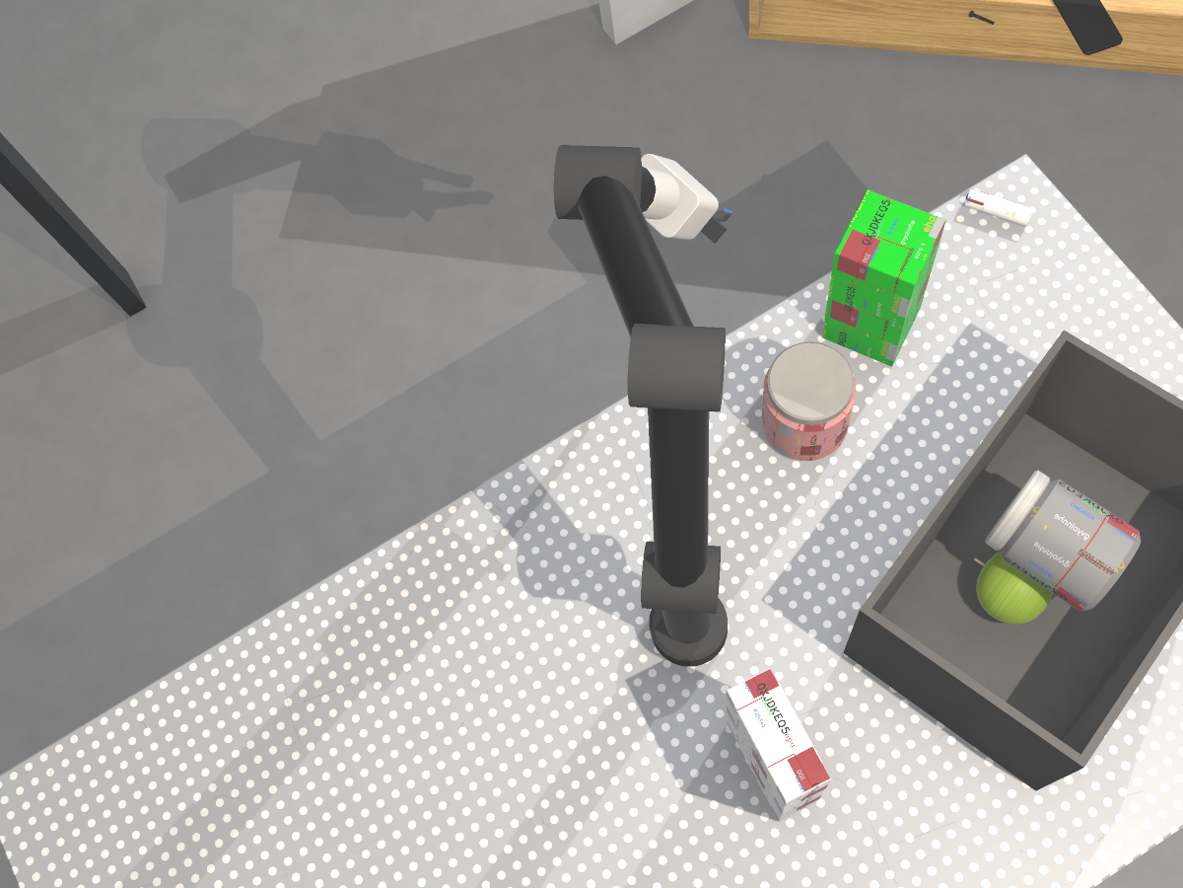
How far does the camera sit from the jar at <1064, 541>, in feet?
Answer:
3.5 feet.
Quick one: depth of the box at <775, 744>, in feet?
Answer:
3.3 feet.
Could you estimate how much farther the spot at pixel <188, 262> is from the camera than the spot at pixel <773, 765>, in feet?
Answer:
4.1 feet.
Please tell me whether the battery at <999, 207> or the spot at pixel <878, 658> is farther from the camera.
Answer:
The battery at <999, 207>.
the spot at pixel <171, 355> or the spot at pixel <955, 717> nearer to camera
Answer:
The spot at pixel <955, 717>.
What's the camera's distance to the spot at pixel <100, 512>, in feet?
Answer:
6.9 feet.
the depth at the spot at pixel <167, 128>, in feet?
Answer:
7.8 feet.
